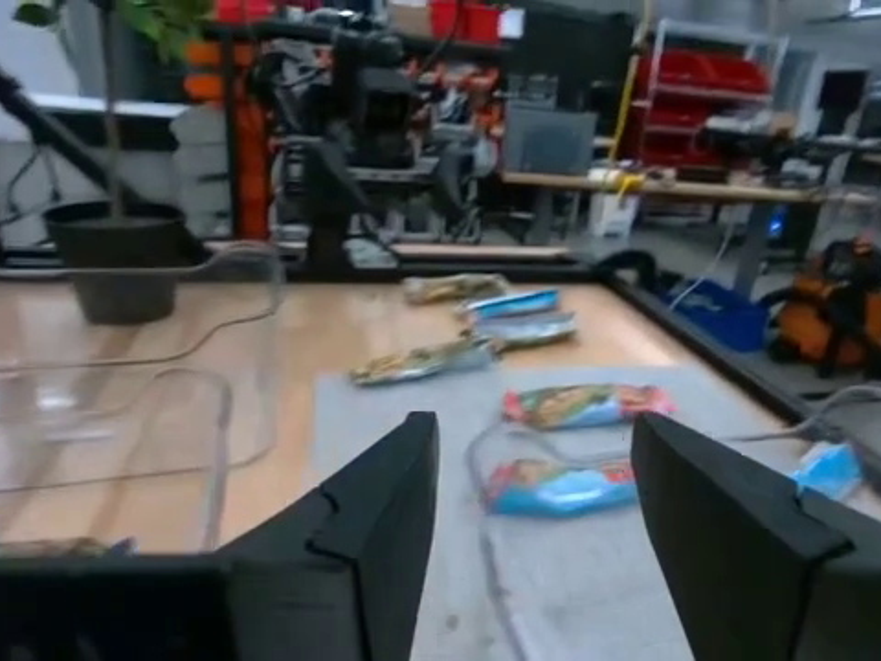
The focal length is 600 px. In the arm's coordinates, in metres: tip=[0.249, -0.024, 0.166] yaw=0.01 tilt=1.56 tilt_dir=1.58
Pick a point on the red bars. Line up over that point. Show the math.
Red bars: at (595, 401)
Spot straight below the gripper: below the picture
Offset right in the picture ~ 0.092 m
Offset up in the picture ~ 0.323 m
Picture right, in the arm's axes = (cos(yaw), sin(yaw)) = (cos(0.01), sin(0.01)) = (1.000, 0.010)
Picture up, in the arm's axes = (-sin(yaw), cos(yaw)) = (-0.010, 1.000)
Move = offset right * picture right + offset up * picture up = 0.092 * (1.000, 0.010) + 0.323 * (-0.010, 1.000) = (0.089, 0.324) m
Target = tip + move = (0.249, -0.024) + (0.089, 0.324) = (0.338, 0.300) m
Distance to move = sqrt(0.089**2 + 0.324**2) = 0.336 m
Lined up already (within 0.02 m)? 0.336 >= 0.02, so no
